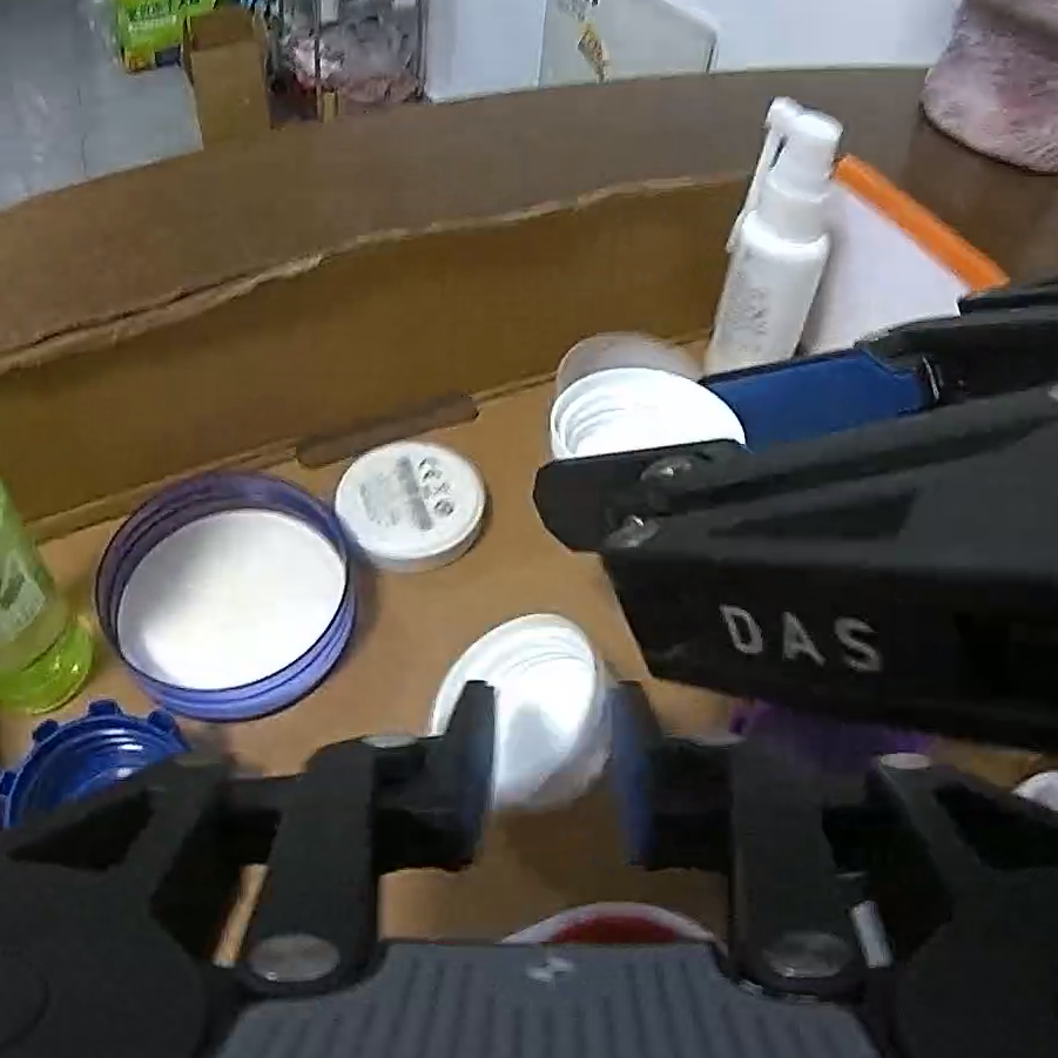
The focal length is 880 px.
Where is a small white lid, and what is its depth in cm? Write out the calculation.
Position in the image: (410, 507)
Edge pixels: (341, 521), (485, 487)
Span in pixels = sqrt((485 - 341)**2 + (521 - 487)**2) = 148 px
Real span ~ 4.0 cm
Distance from the camera = focal length * real span / span in pixels = 880 * 4.0 / 148 = 23.8 cm
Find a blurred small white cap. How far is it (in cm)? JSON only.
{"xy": [531, 719], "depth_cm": 15.2}
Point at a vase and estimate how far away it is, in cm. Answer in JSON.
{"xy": [1048, 8], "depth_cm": 37.6}
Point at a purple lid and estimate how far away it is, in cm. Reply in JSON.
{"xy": [226, 595], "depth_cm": 21.2}
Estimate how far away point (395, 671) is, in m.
0.211
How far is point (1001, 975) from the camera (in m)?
0.052
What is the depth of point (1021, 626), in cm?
6.8
